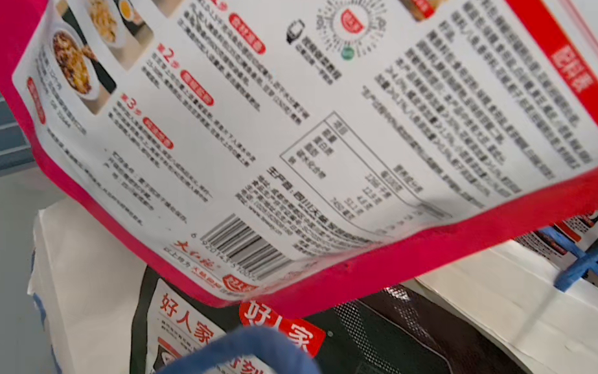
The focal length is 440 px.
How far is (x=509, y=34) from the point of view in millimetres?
103

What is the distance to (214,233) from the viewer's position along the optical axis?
0.531 ft

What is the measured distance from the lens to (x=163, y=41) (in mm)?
126

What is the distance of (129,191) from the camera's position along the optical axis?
164mm

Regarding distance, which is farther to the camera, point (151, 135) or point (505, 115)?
point (151, 135)

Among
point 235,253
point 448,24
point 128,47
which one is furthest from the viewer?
point 235,253

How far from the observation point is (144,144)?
14.8cm

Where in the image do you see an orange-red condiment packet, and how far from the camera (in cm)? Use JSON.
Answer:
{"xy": [372, 35], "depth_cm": 10.9}

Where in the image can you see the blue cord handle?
[276, 360]

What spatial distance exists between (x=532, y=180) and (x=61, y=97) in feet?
0.513

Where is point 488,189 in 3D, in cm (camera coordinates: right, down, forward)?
(5.0, 0.0, 12.7)

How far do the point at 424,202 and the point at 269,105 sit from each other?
53mm

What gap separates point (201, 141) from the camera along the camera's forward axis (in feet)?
0.459

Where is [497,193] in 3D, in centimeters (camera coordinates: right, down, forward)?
(5.3, 0.1, 12.8)

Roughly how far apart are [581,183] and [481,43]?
4.9 cm

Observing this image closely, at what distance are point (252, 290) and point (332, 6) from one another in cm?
11.5

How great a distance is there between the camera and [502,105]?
0.364 ft

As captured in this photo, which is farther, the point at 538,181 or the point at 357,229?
the point at 357,229

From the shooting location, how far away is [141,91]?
13.7cm
